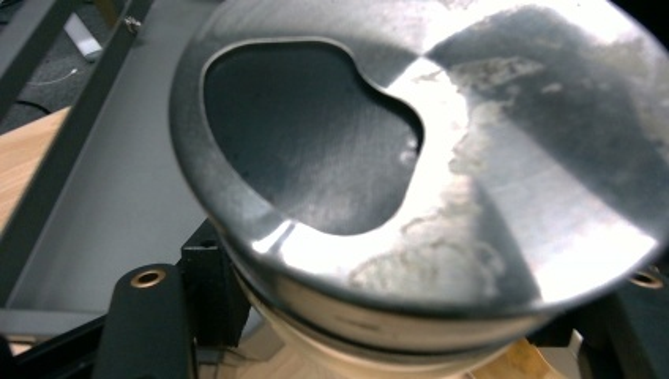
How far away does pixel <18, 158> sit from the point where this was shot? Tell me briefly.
In camera coordinates, pixel <18, 158> has a depth of 335 millimetres.
